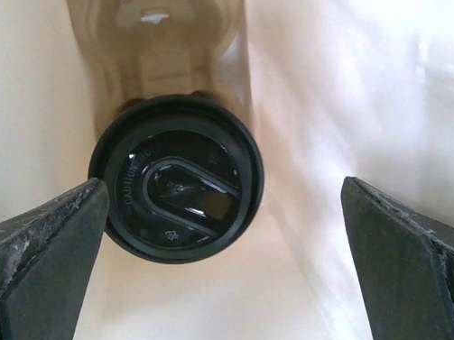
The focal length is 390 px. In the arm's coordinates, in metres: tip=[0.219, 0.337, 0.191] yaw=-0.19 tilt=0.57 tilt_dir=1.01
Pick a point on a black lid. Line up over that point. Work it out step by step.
Black lid: at (177, 164)
Where the gripper would land: (206, 144)
Error right in the picture ≈ -0.015 m
Error up in the picture ≈ -0.009 m
Picture right, in the arm's axes = (cos(yaw), sin(yaw)) = (cos(-0.19), sin(-0.19)) = (0.982, -0.189)
Picture up, in the arm's axes = (-sin(yaw), cos(yaw)) = (0.189, 0.982)
Move = error right · picture right + error up · picture up = -0.015 · (0.982, -0.189) + (-0.009) · (0.189, 0.982) = (-0.016, -0.006) m
Goal = tip + move = (0.219, 0.337) + (-0.016, -0.006) = (0.203, 0.331) m
Distance to move = √((-0.016)² + (-0.006)²) = 0.017 m
Lined up already (within 0.02 m)? 0.017 < 0.02, so yes
